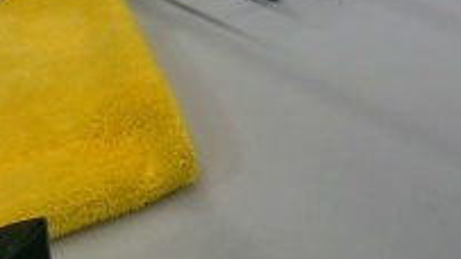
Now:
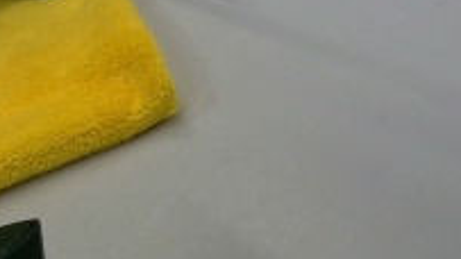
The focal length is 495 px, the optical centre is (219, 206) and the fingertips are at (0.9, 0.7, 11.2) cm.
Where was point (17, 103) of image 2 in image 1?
[12, 159]
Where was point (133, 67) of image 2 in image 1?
[148, 127]
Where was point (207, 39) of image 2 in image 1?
[230, 88]
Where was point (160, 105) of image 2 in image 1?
[177, 174]
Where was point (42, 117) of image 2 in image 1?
[40, 180]
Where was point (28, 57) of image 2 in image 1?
[25, 102]
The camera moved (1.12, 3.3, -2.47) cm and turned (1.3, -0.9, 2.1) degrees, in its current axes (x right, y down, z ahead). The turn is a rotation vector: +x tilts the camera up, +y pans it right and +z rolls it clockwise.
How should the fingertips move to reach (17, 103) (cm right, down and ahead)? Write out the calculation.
Same point in image 1: (12, 159)
Lens distortion: small
With the camera's turn undone = (12, 159) rotated by (-1.3, 0.9, -2.1) degrees = (20, 178)
Shift in y = 178 - 103 = 75 px
Pixels from centre = 178 - 206 = -28 px
Depth = (focal length * move down - pixels from centre * move ahead) / shift = (495 * 3.3 - (-28) * (-2.47)) / 75 = (1633.5 - 69.16) / 75 = 1564.34 / 75 = 20.9 cm
Right of the camera = (x - centre x) * depth / focal length = (17 - 219) * 20.9 / 495 = -8.5 cm
Down from the camera = (y - centre y) * depth / focal length = (103 - 206) * 20.9 / 495 = -4.3 cm
Offset = (right, down, depth) - fingertips = (-8.5, -4.3, 20.9) - (0.9, 0.7, 11.2) = (-9.4, -5.0, 9.7) cm
Between the fingers? no
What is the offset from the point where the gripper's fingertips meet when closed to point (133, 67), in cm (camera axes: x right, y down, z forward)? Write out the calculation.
Same point in image 1: (148, 127)
Lens distortion: small
With the camera's turn undone = (148, 127) rotated by (-1.3, 0.9, -2.1) degrees = (154, 141)
Shift in y = 141 - 67 = 74 px
Pixels from centre = 141 - 206 = -65 px
Depth = (focal length * move down - pixels from centre * move ahead) / shift = (495 * 3.3 - (-65) * (-2.47)) / 74 = (1633.5 - 160.55) / 74 = 1472.95 / 74 = 19.9 cm
Right of the camera = (x - centre x) * depth / focal length = (133 - 219) * 19.9 / 495 = -3.5 cm
Down from the camera = (y - centre y) * depth / focal length = (67 - 206) * 19.9 / 495 = -5.6 cm
Offset = (right, down, depth) - fingertips = (-3.5, -5.6, 19.9) - (0.9, 0.7, 11.2) = (-4.4, -6.3, 8.7) cm
Between the fingers? no
